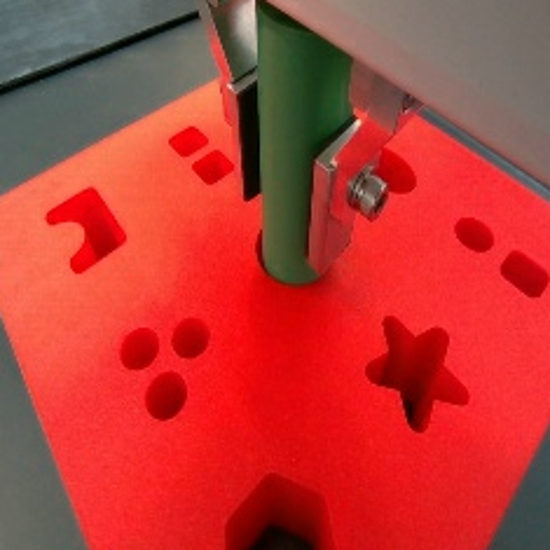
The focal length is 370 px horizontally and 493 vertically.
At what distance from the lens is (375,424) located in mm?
127

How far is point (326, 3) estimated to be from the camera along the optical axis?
0.072 m

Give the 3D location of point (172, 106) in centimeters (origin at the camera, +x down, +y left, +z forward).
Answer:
(-7.9, 6.4, 22.8)

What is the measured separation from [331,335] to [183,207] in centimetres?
8.9

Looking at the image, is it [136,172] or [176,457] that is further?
[136,172]

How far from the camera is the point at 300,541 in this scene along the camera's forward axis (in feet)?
0.484

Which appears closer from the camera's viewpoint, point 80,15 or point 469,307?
point 469,307

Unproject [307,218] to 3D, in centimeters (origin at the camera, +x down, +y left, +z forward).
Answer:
(-1.6, -1.2, 13.8)

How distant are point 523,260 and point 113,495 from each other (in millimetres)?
186

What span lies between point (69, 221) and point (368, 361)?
0.518 feet

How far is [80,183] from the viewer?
0.192m

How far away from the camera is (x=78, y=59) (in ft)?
1.146

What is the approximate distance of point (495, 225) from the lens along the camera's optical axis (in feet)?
0.584

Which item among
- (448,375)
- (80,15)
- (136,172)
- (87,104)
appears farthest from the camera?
(80,15)

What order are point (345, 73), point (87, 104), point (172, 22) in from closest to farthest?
point (345, 73) < point (87, 104) < point (172, 22)

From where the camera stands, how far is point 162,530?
0.110 metres

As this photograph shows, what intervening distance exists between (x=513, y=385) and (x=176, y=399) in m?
0.128

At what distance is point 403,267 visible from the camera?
164mm

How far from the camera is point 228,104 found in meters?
0.130

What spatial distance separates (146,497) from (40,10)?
0.369 meters

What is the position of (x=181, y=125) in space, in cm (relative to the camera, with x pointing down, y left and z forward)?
(-6.7, 5.6, 21.8)

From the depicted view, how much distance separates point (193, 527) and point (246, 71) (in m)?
0.113

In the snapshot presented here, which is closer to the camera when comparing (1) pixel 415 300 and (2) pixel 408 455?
(2) pixel 408 455
